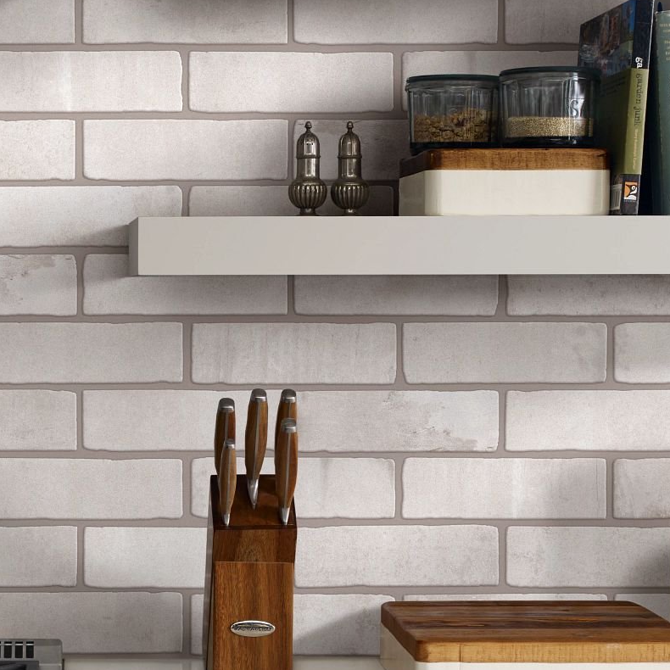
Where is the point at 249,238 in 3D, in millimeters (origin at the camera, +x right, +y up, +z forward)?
(-106, 119, 1777)

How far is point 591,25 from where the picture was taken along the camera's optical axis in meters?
1.96

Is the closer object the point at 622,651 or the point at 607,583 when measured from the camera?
the point at 622,651

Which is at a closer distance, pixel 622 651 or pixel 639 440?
pixel 622 651

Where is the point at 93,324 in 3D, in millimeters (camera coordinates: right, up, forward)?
(-345, 15, 2032)

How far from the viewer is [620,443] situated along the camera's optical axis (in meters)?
2.08

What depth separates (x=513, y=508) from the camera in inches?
81.3

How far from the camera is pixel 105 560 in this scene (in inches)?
79.8

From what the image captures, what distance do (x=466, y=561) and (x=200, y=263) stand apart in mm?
620

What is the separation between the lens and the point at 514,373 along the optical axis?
2071 mm

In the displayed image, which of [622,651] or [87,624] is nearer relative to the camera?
[622,651]

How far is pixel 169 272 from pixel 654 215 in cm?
63

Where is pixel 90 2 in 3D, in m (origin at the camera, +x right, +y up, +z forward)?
(-0.35, 0.47, 2.03)

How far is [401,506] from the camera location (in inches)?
80.9

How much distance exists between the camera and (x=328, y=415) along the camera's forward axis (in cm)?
205

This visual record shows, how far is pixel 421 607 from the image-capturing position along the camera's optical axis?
194cm

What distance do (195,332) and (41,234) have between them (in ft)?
0.85

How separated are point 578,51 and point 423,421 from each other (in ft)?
1.87

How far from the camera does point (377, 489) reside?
6.74 ft

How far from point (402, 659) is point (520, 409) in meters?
0.45

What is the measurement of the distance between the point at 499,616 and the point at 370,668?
0.69 feet
